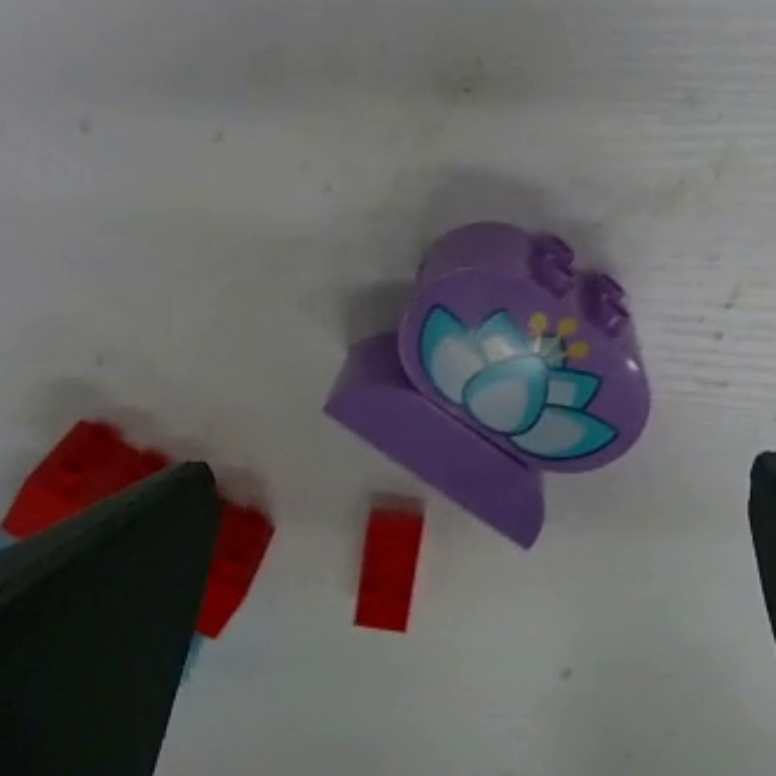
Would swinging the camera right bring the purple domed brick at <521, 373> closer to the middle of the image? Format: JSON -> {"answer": "yes"}
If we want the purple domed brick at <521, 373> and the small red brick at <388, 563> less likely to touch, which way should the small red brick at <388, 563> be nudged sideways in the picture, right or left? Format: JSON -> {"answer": "left"}
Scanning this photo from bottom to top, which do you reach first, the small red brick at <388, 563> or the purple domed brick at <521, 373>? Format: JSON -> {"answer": "the small red brick"}
